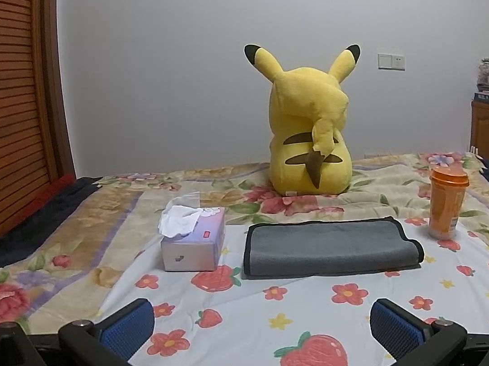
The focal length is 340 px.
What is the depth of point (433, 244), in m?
0.59
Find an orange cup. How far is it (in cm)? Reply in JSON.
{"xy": [448, 182], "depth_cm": 55.9}
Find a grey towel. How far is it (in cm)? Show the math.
Pixel: (352, 247)
Edges: (244, 252), (419, 243)
Size in the image = sqrt((419 - 244)^2 + (252 - 243)^2) = 175 px
Real size: about 29.8 cm
Distance from the camera = focal length * real size / size in the image = 340 * 29.8 / 175 = 57.9 cm
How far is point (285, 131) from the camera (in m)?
0.91
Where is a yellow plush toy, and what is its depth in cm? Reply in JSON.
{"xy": [307, 100], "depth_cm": 80.5}
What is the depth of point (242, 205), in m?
0.86
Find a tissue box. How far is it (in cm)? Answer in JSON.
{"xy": [197, 251], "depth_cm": 53.2}
